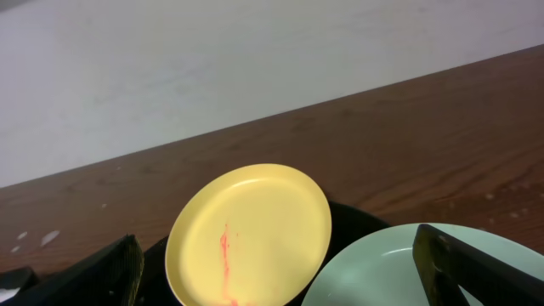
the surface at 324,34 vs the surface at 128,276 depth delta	45.5cm
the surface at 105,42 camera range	52.6cm
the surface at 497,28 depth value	55.8cm
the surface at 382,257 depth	23.8cm
